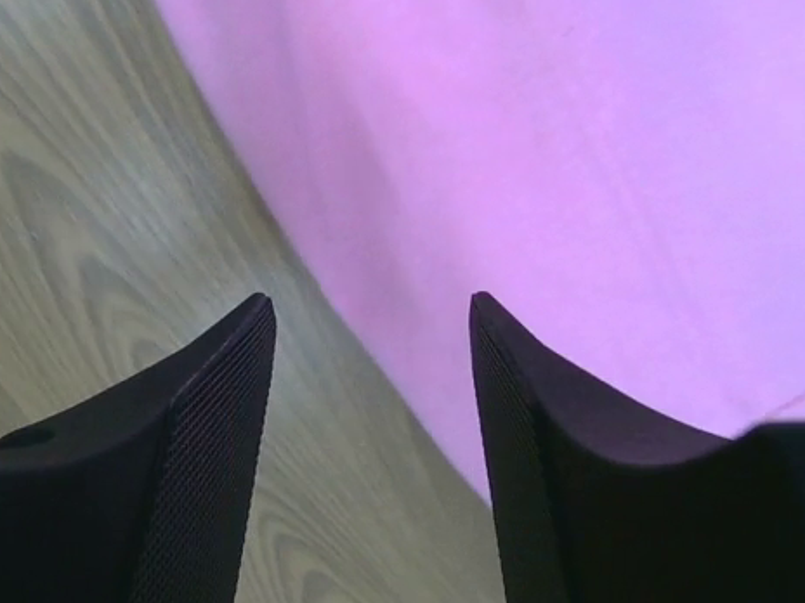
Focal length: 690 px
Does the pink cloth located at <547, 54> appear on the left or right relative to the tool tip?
right
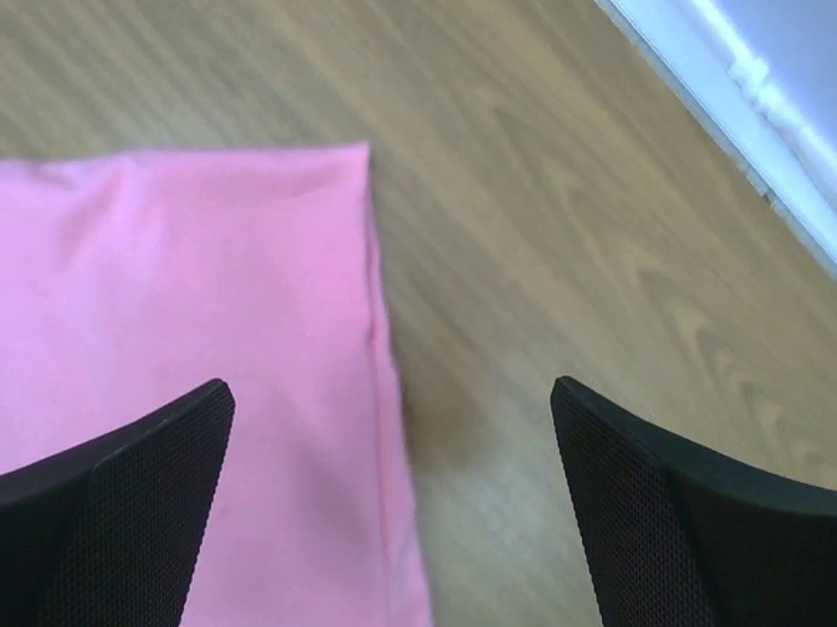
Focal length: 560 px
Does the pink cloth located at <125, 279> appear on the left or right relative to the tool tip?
left
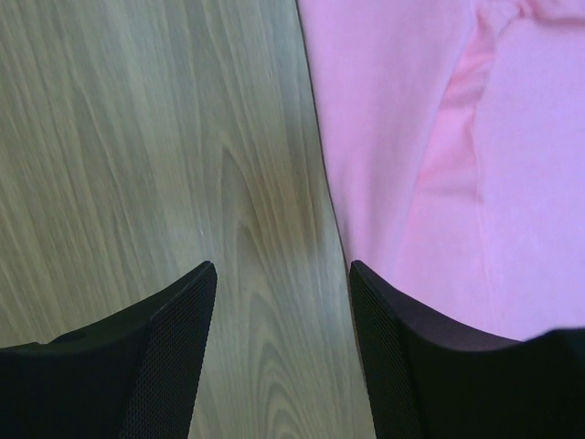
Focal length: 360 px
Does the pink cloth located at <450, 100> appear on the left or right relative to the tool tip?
right
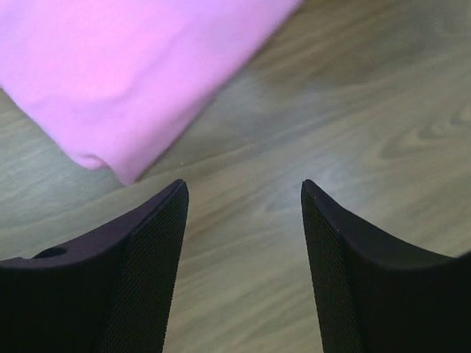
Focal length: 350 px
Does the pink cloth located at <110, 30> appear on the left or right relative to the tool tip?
left
